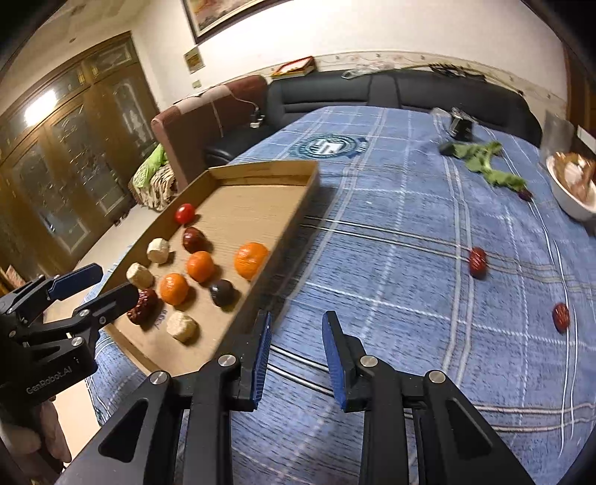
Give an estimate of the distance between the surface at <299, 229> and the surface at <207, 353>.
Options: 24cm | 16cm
16cm
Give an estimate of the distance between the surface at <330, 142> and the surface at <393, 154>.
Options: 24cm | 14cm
14cm
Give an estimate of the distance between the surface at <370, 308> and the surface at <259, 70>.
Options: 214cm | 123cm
214cm
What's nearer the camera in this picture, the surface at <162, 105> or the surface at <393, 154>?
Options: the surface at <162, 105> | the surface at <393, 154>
the surface at <393, 154>
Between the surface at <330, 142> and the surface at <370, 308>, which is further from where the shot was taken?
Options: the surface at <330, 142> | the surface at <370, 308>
the surface at <330, 142>
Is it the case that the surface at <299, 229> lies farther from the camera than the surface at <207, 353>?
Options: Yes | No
Yes
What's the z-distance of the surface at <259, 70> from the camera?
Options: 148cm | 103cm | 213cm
148cm
